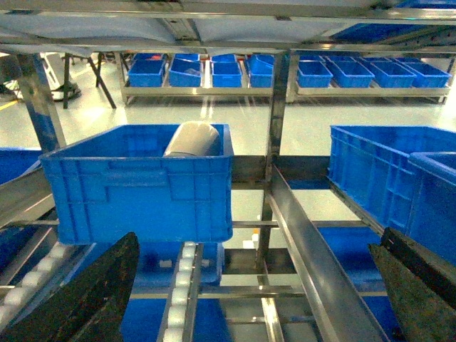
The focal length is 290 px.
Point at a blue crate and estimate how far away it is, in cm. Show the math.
Position in the image: (142, 185)
Opposite edges: (49, 185), (231, 182)
Size in the image = sqrt((231 - 49)^2 + (185 - 182)^2) = 182 px
Physical size ≈ 30.2 cm
Distance = focal length * physical size / size in the image = 290 * 30.2 / 182 = 48.1 cm
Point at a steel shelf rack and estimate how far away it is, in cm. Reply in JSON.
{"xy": [274, 122], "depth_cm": 85.0}
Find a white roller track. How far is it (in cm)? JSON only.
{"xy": [182, 284], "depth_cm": 44.2}
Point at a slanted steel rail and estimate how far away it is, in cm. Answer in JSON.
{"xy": [306, 250], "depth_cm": 52.1}
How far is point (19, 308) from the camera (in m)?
0.40
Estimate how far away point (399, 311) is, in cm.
9.2
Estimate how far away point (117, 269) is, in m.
0.08
